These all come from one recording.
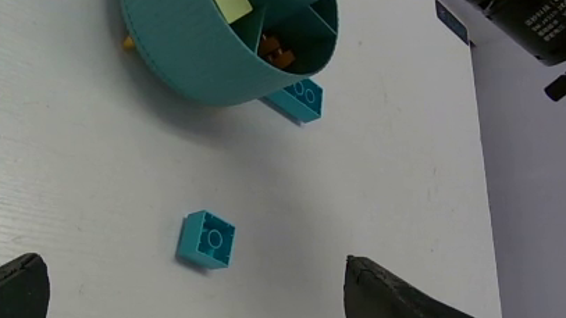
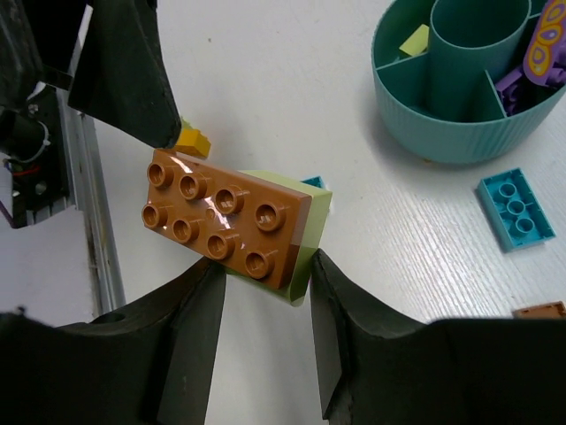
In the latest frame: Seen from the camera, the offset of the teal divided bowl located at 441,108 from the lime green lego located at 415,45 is 2.1 cm to the right, 5.9 cm down and 0.3 cm back.
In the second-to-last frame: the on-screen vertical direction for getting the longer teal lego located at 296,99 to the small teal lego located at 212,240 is down
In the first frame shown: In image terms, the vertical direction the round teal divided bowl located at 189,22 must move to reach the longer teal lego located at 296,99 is down.
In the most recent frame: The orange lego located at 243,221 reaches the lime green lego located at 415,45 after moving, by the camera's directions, 13.4 cm to the right, 15.8 cm up and 19.7 cm forward.
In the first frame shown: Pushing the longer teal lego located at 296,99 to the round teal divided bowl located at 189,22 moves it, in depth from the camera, closer
